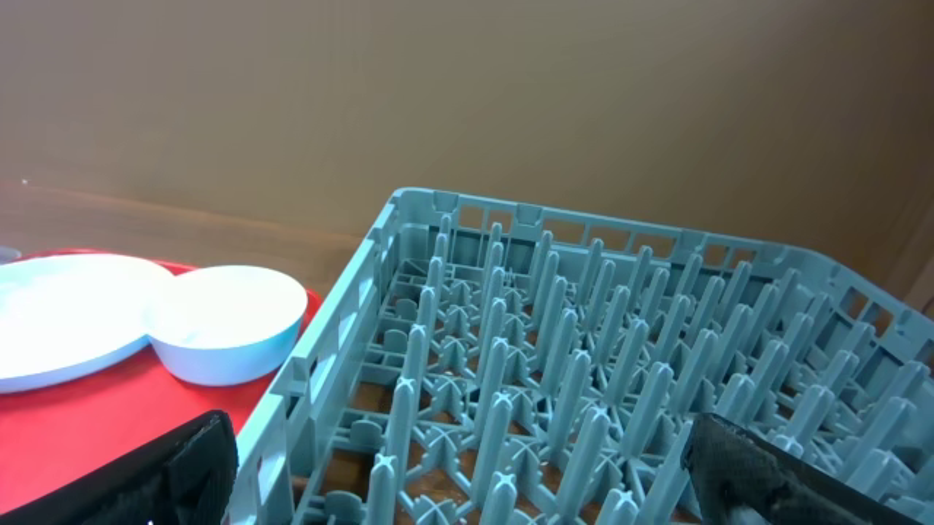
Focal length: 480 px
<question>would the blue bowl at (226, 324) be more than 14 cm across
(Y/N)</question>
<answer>N</answer>
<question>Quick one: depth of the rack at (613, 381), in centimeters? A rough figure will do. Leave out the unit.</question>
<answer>37</answer>
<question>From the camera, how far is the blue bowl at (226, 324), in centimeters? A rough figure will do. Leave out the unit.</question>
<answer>37</answer>
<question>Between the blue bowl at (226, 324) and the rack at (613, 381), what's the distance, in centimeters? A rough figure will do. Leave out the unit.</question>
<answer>31</answer>
